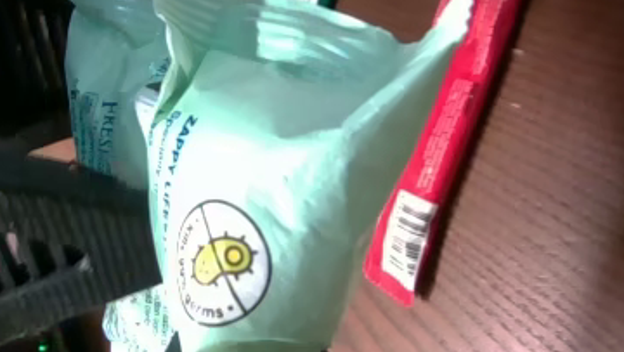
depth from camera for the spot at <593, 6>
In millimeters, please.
Looks like 175 mm.
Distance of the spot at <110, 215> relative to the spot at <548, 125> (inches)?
Estimated: 5.8 in.
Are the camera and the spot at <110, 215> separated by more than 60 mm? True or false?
True.
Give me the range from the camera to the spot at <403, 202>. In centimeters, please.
Roughly 20.7 cm.
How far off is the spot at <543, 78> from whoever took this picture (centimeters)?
About 18.5 cm.
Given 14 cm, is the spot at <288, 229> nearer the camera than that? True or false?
True.
